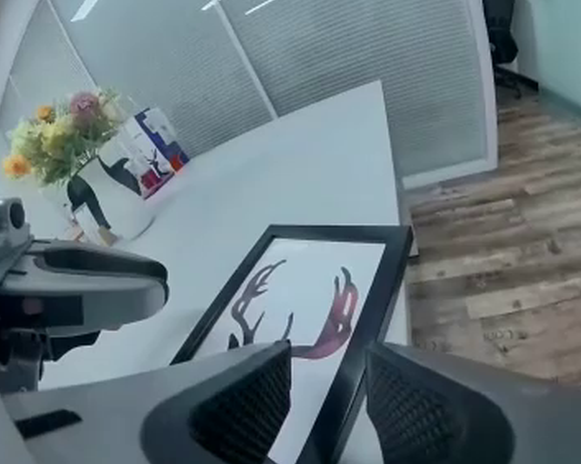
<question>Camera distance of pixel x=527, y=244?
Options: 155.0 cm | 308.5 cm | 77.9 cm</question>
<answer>77.9 cm</answer>
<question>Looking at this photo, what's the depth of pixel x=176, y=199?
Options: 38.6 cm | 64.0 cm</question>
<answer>64.0 cm</answer>
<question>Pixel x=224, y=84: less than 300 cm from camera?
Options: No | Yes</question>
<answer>Yes</answer>
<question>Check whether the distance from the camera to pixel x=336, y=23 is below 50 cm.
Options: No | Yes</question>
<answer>No</answer>
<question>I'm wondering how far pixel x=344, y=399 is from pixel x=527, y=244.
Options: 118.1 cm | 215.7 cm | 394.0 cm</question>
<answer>118.1 cm</answer>
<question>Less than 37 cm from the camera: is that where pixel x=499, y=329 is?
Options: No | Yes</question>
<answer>No</answer>
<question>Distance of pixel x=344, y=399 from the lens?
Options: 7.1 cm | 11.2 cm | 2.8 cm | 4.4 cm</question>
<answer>11.2 cm</answer>
